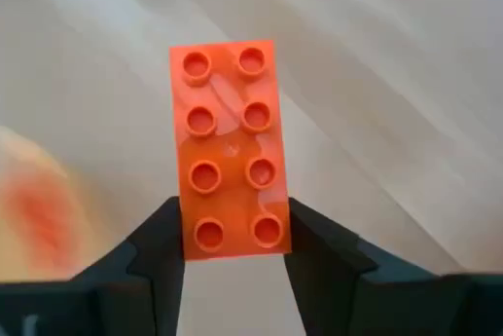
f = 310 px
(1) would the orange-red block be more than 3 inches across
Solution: no
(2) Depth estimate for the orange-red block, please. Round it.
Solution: 4 inches or so.
